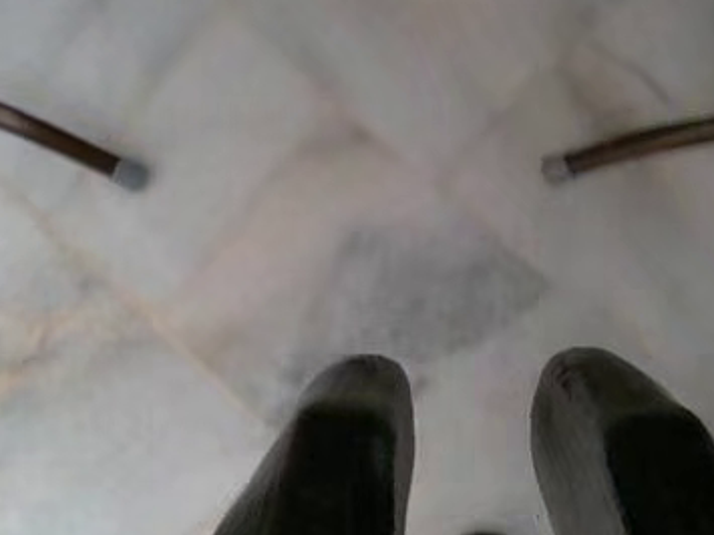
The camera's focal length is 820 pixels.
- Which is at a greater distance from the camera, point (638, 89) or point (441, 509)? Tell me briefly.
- Checking point (638, 89) against point (441, 509), the farther from the camera turns out to be point (638, 89).
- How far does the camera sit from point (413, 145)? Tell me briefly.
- The range from the camera to point (413, 145) is 77.0cm.
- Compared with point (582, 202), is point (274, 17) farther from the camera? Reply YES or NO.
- YES
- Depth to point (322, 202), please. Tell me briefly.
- From where the picture was taken, point (322, 202) is about 75.3cm away.
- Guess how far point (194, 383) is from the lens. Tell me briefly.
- From the viewpoint of this photo, point (194, 383) is 71.0cm away.
